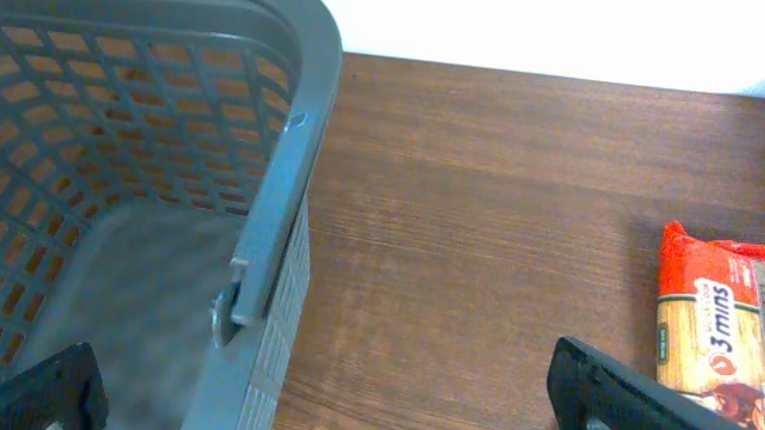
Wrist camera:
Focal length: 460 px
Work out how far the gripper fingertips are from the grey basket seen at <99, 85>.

Around 12.4 inches, I'd say.

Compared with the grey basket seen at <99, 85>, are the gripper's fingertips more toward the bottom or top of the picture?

The gripper's fingertips are closer to the bottom edge than the grey basket seen at <99, 85>.

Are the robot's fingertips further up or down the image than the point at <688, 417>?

In the image, the robot's fingertips appear further up.

